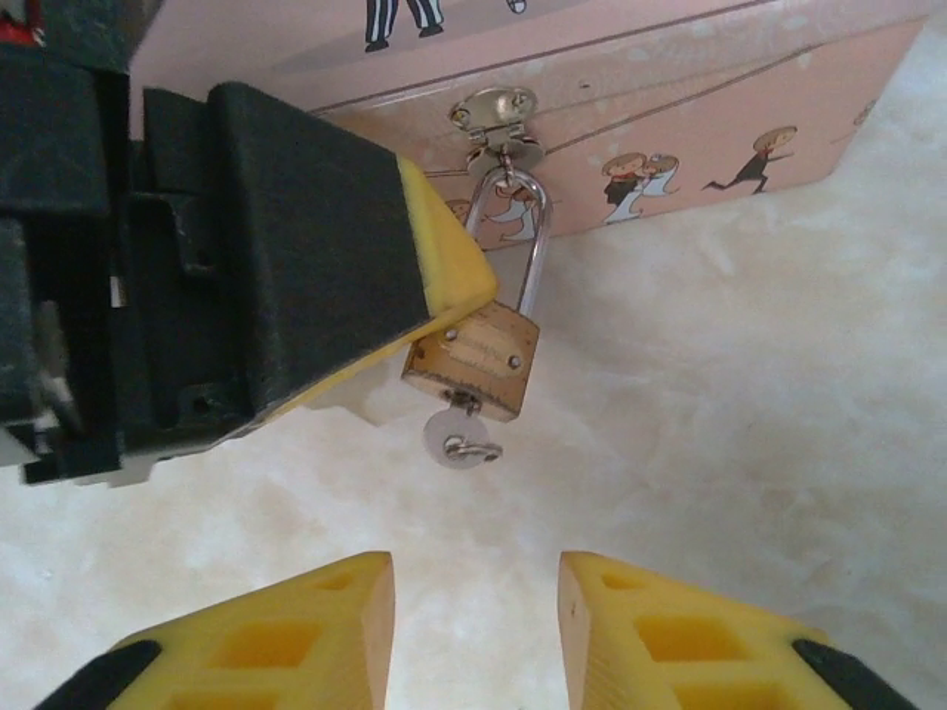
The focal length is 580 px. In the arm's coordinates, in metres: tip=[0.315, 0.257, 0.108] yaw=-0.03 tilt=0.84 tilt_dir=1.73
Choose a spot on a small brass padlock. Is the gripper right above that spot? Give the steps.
Small brass padlock: at (475, 363)
Spot straight below the gripper: (540, 583)
Error right in the image ≈ -0.005 m
Error up in the image ≈ 0.047 m
Image right, in the arm's axes = (cos(yaw), sin(yaw)) = (cos(-0.03), sin(-0.03)) = (1.000, -0.030)
Image up, in the arm's axes = (-sin(yaw), cos(yaw)) = (0.030, 1.000)
Move = error right × image right + error up × image up = -0.005 × (1.000, -0.030) + 0.047 × (0.030, 1.000) = (-0.004, 0.047) m
New position = tip + move = (0.315, 0.257) + (-0.004, 0.047) = (0.311, 0.304) m
Length of the move = √((-0.004)² + 0.047²) = 0.047 m
Lined up (within 0.02 m)? 0.047 ≥ 0.02, so no
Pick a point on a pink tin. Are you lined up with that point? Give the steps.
Pink tin: at (678, 104)
Spot straight below the gripper: (540, 583)
Error right in the image ≈ 0.049 m
Error up in the image ≈ 0.118 m
Image right, in the arm's axes = (cos(yaw), sin(yaw)) = (cos(-0.03), sin(-0.03)) = (1.000, -0.030)
Image up, in the arm's axes = (-sin(yaw), cos(yaw)) = (0.030, 1.000)
Move = error right × image right + error up × image up = 0.049 × (1.000, -0.030) + 0.118 × (0.030, 1.000) = (0.053, 0.117) m
New position = tip + move = (0.315, 0.257) + (0.053, 0.117) = (0.368, 0.374) m
Length of the move = √(0.053² + 0.117²) = 0.128 m
Lined up (within 0.02 m)? 0.128 ≥ 0.02, so no
